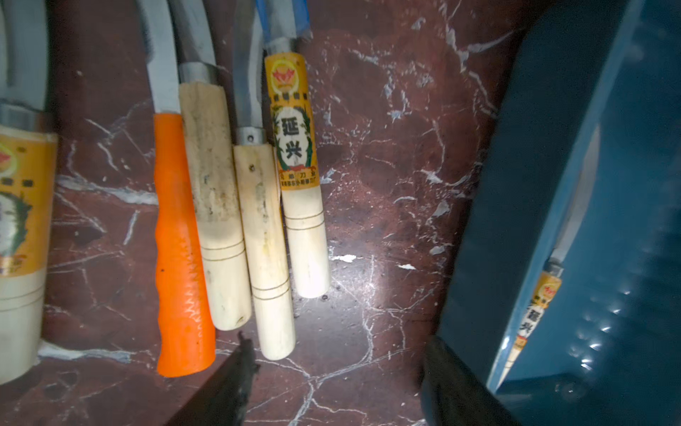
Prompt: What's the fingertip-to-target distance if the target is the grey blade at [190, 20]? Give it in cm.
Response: 15.6

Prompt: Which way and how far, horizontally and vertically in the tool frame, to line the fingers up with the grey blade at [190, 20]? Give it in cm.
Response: 7.2 to the left, 11.4 up

